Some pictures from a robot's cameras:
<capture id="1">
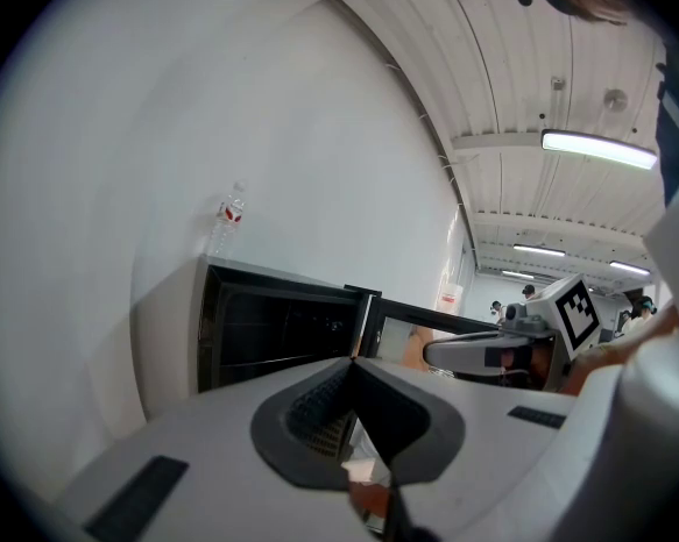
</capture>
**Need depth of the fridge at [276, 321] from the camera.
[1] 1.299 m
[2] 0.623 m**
2

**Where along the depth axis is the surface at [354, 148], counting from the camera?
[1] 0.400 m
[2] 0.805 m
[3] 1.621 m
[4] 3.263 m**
2

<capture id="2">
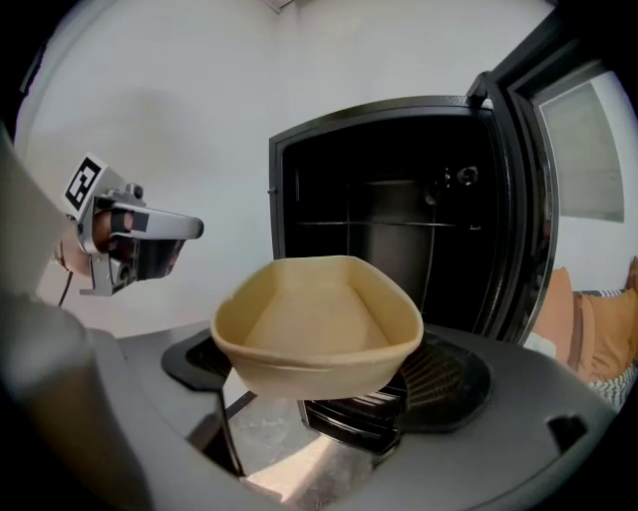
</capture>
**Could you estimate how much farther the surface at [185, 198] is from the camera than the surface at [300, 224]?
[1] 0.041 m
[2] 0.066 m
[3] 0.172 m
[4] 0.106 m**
2

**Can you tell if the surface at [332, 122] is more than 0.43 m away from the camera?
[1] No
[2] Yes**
1

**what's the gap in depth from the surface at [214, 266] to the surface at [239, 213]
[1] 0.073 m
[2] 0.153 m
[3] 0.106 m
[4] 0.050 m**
1

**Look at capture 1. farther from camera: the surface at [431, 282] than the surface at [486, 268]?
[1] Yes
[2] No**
2

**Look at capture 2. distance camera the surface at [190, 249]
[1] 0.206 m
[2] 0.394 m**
2

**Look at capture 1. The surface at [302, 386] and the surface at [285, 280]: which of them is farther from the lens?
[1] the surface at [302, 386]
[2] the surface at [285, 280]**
2

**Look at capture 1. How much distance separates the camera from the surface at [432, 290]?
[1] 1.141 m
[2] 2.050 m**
2

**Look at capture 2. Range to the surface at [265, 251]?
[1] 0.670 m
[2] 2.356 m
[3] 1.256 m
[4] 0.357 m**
1

